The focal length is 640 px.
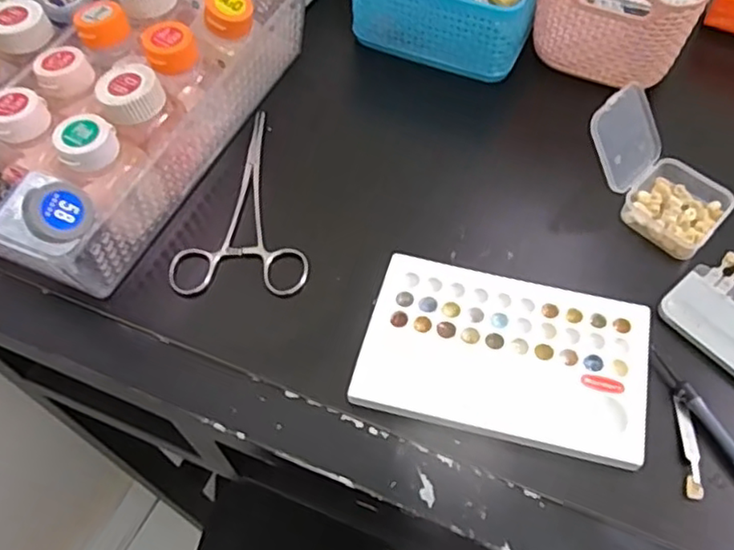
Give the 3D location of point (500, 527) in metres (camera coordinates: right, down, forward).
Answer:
(0.065, 0.122, 0.305)

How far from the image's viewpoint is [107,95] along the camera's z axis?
368 mm

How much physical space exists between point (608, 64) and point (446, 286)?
215 mm

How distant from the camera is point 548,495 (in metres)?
0.32

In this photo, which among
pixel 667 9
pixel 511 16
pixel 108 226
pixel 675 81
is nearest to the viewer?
pixel 108 226

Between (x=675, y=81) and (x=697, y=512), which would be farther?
(x=675, y=81)

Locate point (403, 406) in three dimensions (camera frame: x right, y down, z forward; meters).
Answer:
(0.020, 0.070, 0.340)

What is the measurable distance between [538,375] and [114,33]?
1.067ft

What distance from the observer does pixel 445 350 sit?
351 millimetres

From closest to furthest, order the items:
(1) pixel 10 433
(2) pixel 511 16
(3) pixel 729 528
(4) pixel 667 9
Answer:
(3) pixel 729 528, (4) pixel 667 9, (2) pixel 511 16, (1) pixel 10 433

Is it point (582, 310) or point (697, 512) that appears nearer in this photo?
point (697, 512)

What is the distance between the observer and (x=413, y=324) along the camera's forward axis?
359mm

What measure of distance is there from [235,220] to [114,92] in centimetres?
9.9

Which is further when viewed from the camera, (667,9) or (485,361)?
(667,9)

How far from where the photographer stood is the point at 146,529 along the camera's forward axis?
3.239 ft

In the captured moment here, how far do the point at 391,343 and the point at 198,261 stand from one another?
0.13 meters

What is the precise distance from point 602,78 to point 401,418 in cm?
29.2

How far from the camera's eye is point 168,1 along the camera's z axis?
0.43 meters

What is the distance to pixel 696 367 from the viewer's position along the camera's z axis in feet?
1.15

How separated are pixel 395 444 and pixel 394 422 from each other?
0.01 metres

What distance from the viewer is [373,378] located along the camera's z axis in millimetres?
344

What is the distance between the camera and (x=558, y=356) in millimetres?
344

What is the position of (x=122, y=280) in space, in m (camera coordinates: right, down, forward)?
(-0.144, 0.003, 0.390)
